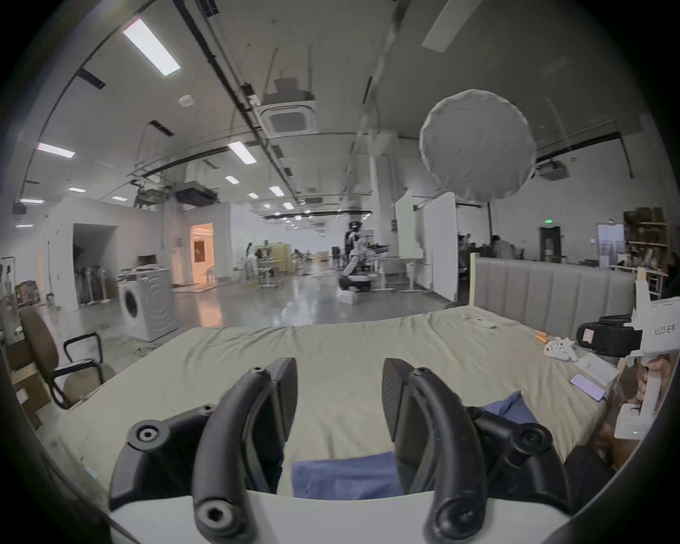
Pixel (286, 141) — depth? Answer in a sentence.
Pixel (286, 141) lies at roughly 608.0 cm from the camera.
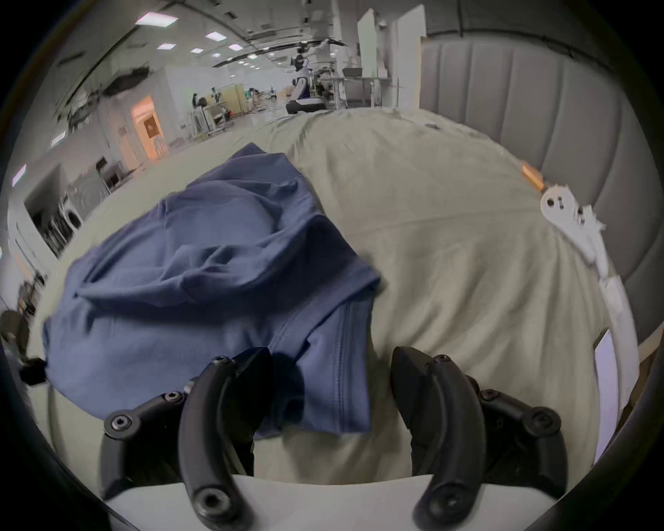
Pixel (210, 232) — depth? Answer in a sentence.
Pixel (210, 232) lies at roughly 16.1 cm from the camera.
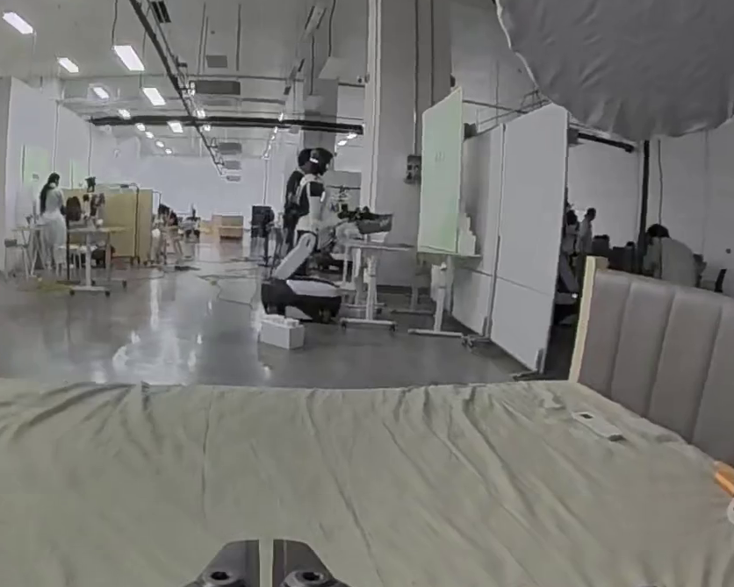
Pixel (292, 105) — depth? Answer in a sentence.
Pixel (292, 105) lies at roughly 777.9 cm from the camera.
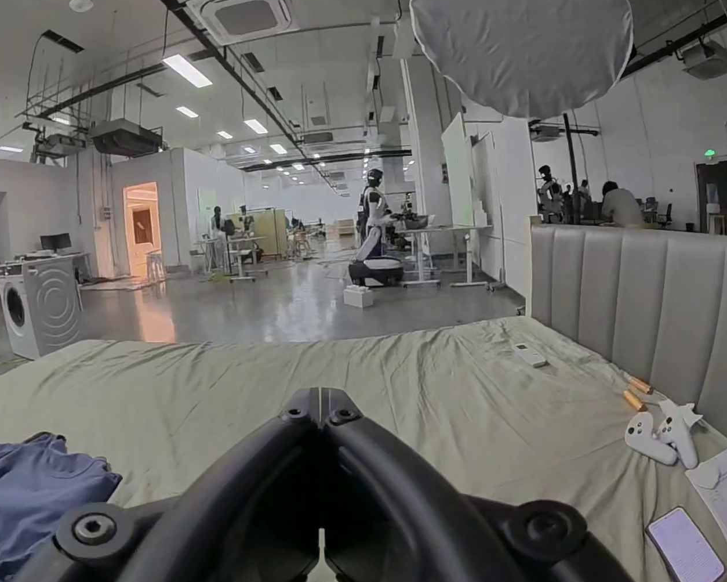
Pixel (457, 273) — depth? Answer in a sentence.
Pixel (457, 273) lies at roughly 476.6 cm from the camera.
